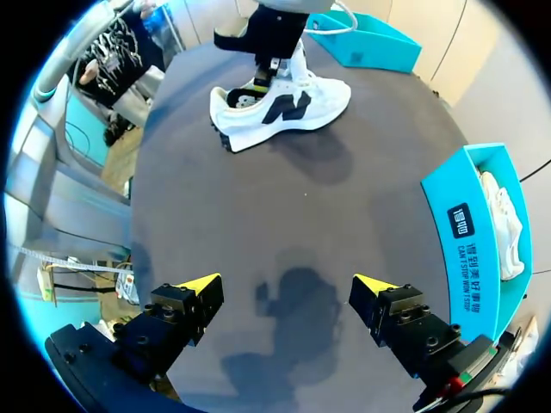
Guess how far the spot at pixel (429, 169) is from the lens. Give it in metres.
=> ~0.305 metres
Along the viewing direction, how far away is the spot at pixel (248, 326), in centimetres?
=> ~25.0 centimetres
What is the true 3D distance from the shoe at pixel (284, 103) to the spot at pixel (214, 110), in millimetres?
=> ~116 millimetres
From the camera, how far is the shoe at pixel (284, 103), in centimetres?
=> ~26.5 centimetres
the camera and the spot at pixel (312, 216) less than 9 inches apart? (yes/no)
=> no
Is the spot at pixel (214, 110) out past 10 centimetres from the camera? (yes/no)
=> yes
